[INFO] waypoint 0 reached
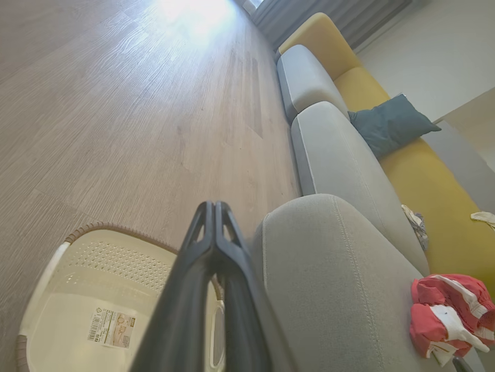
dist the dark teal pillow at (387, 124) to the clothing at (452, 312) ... 1514 millimetres
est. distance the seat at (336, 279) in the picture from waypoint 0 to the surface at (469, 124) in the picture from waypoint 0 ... 2255 millimetres
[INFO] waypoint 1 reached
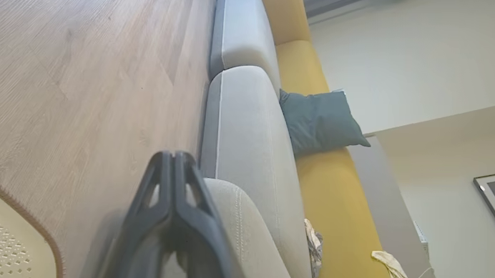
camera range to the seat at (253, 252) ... 683 millimetres
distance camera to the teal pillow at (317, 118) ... 2024 millimetres
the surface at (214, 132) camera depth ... 1545 millimetres
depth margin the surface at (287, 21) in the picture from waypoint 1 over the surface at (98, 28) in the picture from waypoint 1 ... 1954 millimetres
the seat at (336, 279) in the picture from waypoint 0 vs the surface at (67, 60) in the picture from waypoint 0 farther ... The surface at (67, 60) in the picture from waypoint 0
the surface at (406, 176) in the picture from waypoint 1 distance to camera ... 2507 millimetres
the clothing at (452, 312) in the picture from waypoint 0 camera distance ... 501 millimetres
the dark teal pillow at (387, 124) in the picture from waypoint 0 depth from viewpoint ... 1759 millimetres
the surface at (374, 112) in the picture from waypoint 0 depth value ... 1875 millimetres
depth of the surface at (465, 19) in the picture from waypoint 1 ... 2969 millimetres
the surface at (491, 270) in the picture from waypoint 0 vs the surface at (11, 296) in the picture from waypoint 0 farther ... The surface at (491, 270) in the picture from waypoint 0
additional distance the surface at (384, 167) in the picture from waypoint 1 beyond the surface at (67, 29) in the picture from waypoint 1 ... 1361 millimetres
